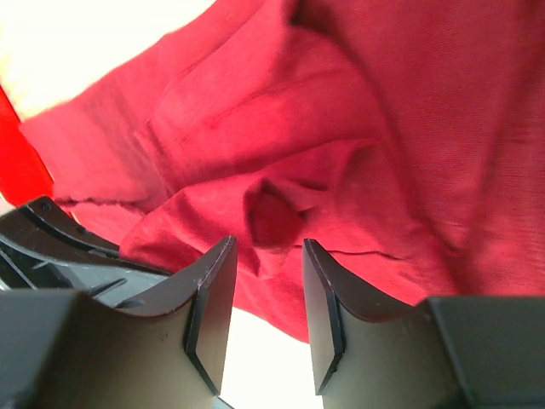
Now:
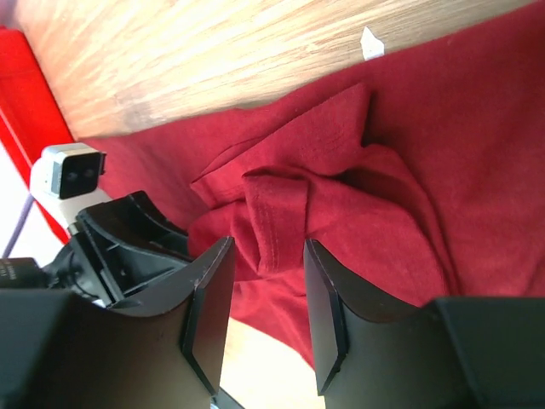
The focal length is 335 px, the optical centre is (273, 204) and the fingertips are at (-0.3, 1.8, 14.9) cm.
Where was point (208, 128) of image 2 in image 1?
[145, 65]
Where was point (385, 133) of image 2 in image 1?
[317, 16]
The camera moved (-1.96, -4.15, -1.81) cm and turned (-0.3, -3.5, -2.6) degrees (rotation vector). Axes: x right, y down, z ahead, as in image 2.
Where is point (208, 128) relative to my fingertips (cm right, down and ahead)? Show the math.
In image 1: (145, 65)
Lens distortion: small
Without the rotation = (145, 65) rotated by (0.3, 3.5, 2.6) degrees = (174, 61)
Shift in y = 61 - 128 = -67 px
Pixels from centre = 61 - 204 = -143 px
Depth = (focal length × move down - pixels from centre × move ahead) / shift = (335 × (-4.15) - (-143) × (-1.81)) / (-67) = (-1390.25 - 258.83) / (-67) = -1649.08 / (-67) = 24.6 cm
Right of the camera = (x - centre x) × depth / focal length = (208 - 273) × 24.6 / 335 = -4.8 cm
Down from the camera = (y - centre y) × depth / focal length = (128 - 204) × 24.6 / 335 = -5.6 cm
Offset = (right, down, depth) - fingertips = (-4.8, -5.6, 24.6) - (-0.3, 1.8, 14.9) = (-4.5, -7.4, 9.7) cm
Would closing now pinch that exact spot? no
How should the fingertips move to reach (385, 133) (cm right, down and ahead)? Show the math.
In image 1: (317, 16)
Lens distortion: small
Without the rotation = (317, 16) rotated by (0.3, 3.5, 2.6) degrees = (347, 14)
Shift in y = 14 - 133 = -119 px
Pixels from centre = 14 - 204 = -190 px
Depth = (focal length × move down - pixels from centre × move ahead) / shift = (335 × (-4.15) - (-190) × (-1.81)) / (-119) = (-1390.25 - 343.9) / (-119) = -1734.15 / (-119) = 14.6 cm
Right of the camera = (x - centre x) × depth / focal length = (385 - 273) × 14.6 / 335 = 4.9 cm
Down from the camera = (y - centre y) × depth / focal length = (133 - 204) × 14.6 / 335 = -3.1 cm
Offset = (right, down, depth) - fingertips = (4.9, -3.1, 14.6) - (-0.3, 1.8, 14.9) = (5.2, -4.9, -0.3) cm
Would closing now pinch that exact spot? no
